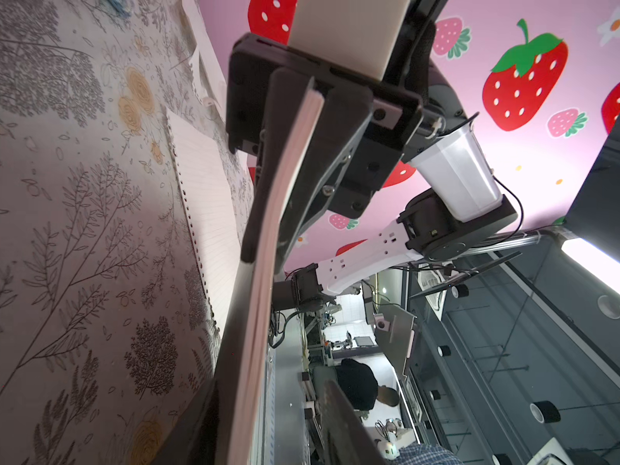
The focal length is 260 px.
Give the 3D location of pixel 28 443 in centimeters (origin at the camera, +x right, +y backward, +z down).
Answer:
(-11.7, -9.0, 8.2)

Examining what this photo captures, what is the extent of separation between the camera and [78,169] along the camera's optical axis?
141mm

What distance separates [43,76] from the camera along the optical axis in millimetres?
129

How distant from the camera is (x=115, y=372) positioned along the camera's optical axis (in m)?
0.140

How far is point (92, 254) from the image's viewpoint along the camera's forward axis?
13.9 centimetres

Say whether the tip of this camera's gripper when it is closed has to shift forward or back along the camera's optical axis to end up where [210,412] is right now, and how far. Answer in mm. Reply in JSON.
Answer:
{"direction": "back", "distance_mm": 24}

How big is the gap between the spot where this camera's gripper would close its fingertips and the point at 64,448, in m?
0.110

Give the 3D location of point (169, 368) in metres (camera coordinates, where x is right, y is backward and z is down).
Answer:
(-0.112, -0.192, 0.102)

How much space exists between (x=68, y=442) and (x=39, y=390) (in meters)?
0.030

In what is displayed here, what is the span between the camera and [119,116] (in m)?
0.187

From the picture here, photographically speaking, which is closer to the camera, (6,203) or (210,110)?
(6,203)

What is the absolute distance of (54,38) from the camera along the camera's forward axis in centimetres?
14.0

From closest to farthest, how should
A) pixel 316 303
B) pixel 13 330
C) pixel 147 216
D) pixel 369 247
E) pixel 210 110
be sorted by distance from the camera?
1. pixel 13 330
2. pixel 147 216
3. pixel 210 110
4. pixel 369 247
5. pixel 316 303

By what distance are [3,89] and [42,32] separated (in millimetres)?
52

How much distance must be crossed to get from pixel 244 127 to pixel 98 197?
104 mm

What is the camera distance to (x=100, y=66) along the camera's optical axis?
176mm

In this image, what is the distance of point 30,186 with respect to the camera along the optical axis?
111 millimetres

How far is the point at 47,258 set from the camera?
4.43 inches

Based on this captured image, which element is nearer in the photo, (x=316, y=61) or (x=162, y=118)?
(x=316, y=61)

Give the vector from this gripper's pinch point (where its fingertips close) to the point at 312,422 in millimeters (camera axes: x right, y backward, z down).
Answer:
(16, -678, 481)

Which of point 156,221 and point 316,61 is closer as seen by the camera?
point 316,61

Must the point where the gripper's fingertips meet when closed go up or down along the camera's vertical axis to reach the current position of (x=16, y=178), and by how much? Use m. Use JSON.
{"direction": "up", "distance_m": 0.078}

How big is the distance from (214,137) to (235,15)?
0.314 metres

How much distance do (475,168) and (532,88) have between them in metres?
0.570

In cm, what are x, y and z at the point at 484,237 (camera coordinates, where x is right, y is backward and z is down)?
(24.6, -40.9, 0.8)

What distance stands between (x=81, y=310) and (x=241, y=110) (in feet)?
0.443

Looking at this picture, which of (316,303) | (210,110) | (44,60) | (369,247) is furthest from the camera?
(316,303)
